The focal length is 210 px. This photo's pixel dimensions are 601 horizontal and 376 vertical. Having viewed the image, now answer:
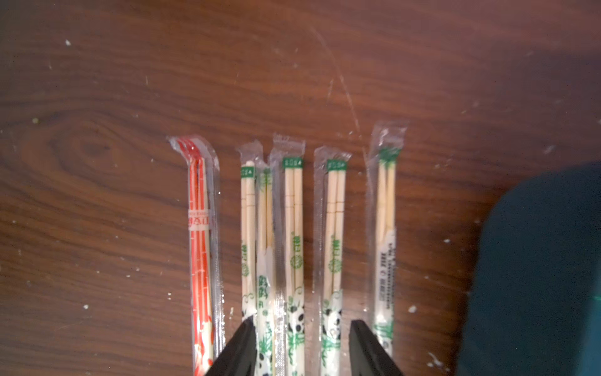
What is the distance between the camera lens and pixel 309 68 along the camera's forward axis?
4.92 inches

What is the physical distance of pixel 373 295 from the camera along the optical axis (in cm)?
12.7

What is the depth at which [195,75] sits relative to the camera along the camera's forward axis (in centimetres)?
12.9

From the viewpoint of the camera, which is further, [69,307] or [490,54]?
[69,307]

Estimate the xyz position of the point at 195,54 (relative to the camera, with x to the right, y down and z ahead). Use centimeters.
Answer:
(-6.4, -8.4, 12.8)

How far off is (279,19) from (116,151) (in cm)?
12.6

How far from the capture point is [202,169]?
0.128 m

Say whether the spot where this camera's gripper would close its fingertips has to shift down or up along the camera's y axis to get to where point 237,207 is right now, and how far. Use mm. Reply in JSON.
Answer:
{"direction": "up", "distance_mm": 48}

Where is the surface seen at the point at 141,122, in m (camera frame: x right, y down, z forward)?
(-0.100, -0.047, 0.131)

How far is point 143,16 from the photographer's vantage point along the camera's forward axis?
129 millimetres

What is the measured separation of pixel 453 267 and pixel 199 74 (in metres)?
0.186

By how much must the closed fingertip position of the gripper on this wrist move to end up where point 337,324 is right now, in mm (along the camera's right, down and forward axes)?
(22, 18, 32)

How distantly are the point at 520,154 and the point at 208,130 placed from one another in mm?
183

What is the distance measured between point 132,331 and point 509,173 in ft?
0.816

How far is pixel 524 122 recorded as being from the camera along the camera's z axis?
0.391 feet

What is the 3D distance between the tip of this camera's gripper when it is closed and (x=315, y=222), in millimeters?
52

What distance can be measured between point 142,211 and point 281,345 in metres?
0.117

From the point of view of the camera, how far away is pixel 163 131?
13.1 centimetres

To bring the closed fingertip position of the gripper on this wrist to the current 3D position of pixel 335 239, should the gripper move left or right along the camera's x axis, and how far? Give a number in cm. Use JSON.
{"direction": "right", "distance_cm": 2.1}

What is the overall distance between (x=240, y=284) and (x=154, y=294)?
0.057m

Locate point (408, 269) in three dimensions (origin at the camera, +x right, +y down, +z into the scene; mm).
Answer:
(64, 37, 126)

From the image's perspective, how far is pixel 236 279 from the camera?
0.434ft

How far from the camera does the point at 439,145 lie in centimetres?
12.2
